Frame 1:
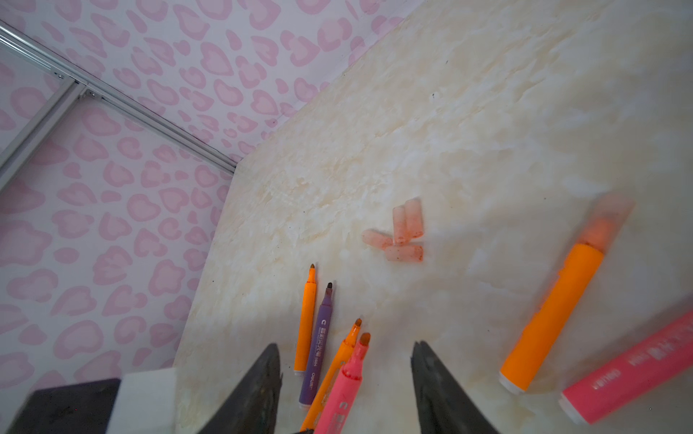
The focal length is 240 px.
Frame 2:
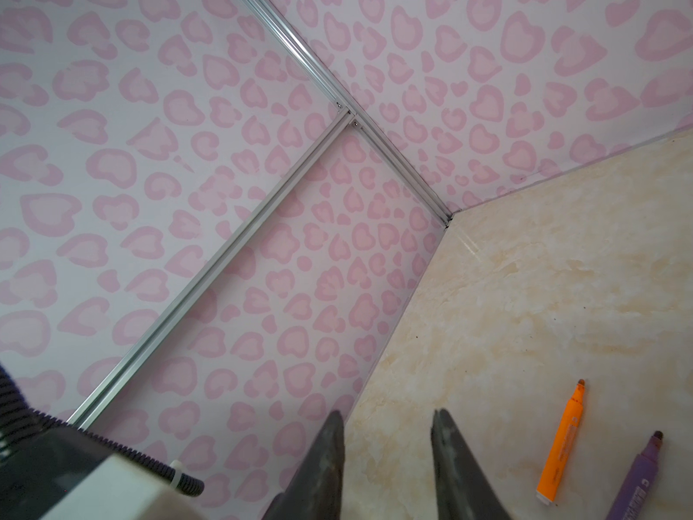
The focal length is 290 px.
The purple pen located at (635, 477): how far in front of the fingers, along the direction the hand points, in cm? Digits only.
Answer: 7.7
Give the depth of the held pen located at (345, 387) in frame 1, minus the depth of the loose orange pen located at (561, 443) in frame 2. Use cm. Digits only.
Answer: -15.1
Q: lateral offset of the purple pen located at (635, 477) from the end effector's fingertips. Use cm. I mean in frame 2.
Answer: right 21.0
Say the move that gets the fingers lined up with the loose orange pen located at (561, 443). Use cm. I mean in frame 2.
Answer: right 18.0, then down 20.1
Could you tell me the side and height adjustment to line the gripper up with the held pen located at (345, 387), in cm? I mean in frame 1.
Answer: right 0.2, then down 6.4
